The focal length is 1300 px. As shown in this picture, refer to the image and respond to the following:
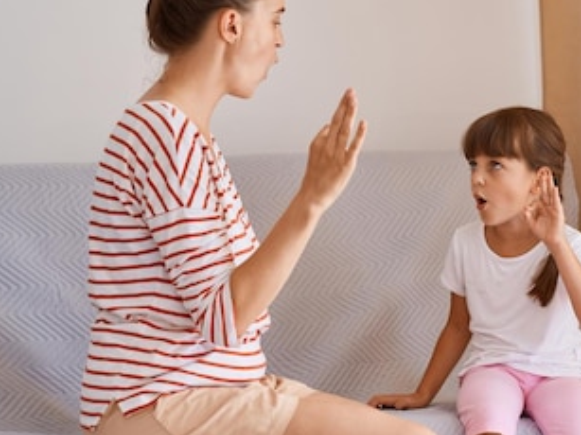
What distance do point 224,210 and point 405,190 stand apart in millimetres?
887

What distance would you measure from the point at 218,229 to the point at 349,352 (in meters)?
0.76

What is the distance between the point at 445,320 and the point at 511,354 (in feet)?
1.29

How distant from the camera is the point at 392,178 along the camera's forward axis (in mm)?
2575

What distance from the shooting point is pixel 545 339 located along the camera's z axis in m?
2.08

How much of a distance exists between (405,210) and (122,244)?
936 mm

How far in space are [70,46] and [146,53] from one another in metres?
0.16

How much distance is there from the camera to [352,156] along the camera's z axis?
1.56 metres

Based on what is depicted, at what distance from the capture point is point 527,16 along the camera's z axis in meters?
3.06

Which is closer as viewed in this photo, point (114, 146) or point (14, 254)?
point (114, 146)

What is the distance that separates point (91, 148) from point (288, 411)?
1.18 metres

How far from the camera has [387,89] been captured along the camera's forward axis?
9.70 ft

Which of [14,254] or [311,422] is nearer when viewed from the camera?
[311,422]

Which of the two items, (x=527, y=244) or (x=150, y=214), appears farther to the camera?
(x=527, y=244)

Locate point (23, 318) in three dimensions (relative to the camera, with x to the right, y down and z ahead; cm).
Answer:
(-45, 17, 222)

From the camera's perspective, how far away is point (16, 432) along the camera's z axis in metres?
2.07

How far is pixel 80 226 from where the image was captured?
2.33m

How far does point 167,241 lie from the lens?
1.66m

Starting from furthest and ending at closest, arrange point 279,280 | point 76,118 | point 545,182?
point 76,118, point 545,182, point 279,280

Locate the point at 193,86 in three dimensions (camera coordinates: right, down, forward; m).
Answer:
(-0.13, -0.18, 1.79)

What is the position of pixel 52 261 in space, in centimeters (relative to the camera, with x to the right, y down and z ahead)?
(-42, 8, 228)

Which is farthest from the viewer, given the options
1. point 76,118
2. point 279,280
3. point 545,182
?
point 76,118

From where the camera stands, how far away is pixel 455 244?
2183 millimetres
